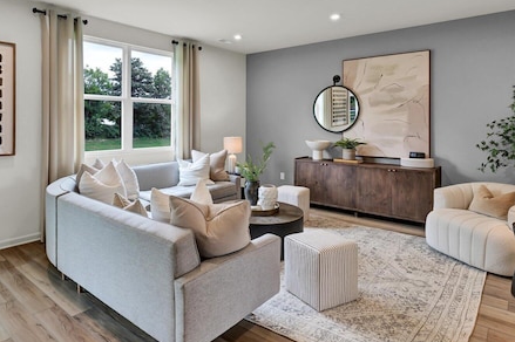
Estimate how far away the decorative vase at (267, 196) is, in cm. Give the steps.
Opposite edges: (267, 186), (267, 209)
True size ≈ 24.9 cm
Size in the image = 209 - 186 = 23 px
Focal length ≈ 340 px
Distance from the camera = focal length * true size / size in the image = 340 * 24.9 / 23 = 368.1 cm
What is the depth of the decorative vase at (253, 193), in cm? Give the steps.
Opposite edges: (255, 180), (251, 205)
True size ≈ 30.2 cm
Size in the image = sqrt((255 - 251)^2 + (205 - 180)^2) = 25 px
Distance from the camera = focal length * true size / size in the image = 340 * 30.2 / 25 = 410.7 cm
